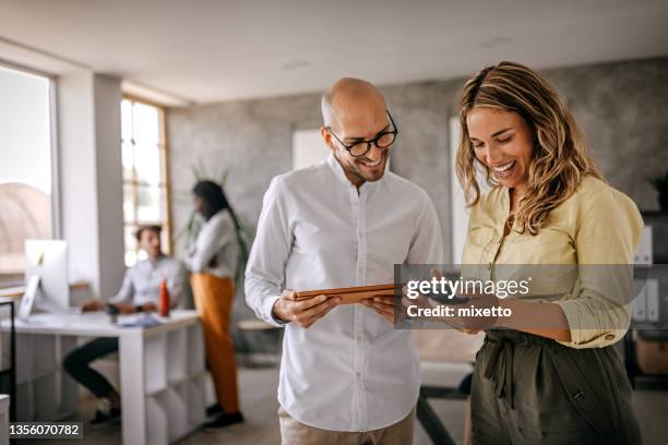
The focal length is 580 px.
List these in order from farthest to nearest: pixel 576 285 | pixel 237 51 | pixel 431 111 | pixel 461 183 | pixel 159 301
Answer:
pixel 431 111 > pixel 237 51 > pixel 159 301 > pixel 461 183 > pixel 576 285

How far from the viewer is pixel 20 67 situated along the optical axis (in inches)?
183

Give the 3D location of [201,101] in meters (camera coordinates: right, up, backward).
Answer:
(-1.45, 1.32, -6.34)

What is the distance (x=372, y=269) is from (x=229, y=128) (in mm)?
5083

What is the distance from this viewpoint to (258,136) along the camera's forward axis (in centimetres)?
626

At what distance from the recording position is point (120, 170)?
5234 mm

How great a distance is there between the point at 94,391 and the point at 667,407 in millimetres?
4134

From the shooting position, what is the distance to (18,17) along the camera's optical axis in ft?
12.0

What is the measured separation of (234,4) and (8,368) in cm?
281

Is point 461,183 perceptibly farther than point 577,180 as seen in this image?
Yes

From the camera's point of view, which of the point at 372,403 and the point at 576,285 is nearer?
the point at 576,285

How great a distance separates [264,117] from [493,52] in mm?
2575

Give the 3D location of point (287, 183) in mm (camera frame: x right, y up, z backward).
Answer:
(-131, 109, -1634)

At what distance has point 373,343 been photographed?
1.58 meters

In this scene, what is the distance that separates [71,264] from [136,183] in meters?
1.28

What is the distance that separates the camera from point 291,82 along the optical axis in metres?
5.54

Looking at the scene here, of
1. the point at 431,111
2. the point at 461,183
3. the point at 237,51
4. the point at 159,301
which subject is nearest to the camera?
the point at 461,183

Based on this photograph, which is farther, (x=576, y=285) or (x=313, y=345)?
(x=313, y=345)

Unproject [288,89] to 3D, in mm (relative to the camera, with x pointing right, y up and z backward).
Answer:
(-460, 1346, -5883)

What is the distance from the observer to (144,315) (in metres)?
3.88

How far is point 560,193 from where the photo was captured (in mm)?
1148

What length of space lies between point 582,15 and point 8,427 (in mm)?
4002

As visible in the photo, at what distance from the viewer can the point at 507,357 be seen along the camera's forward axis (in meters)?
1.23
